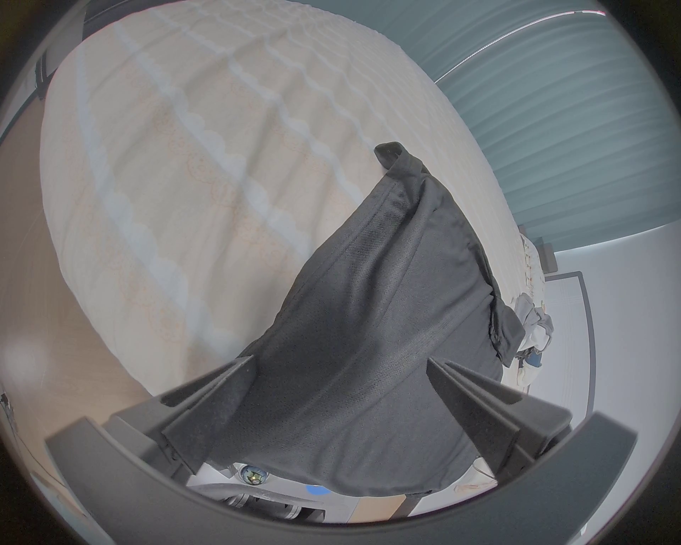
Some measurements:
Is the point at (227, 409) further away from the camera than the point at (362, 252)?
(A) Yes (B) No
B
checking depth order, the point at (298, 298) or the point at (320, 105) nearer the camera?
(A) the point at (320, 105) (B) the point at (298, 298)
B
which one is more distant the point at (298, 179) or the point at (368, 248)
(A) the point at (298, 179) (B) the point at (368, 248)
B
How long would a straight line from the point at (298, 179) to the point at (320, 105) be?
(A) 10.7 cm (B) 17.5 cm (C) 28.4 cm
A
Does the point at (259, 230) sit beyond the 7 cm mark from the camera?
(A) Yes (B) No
A
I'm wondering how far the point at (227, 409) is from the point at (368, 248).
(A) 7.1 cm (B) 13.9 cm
B
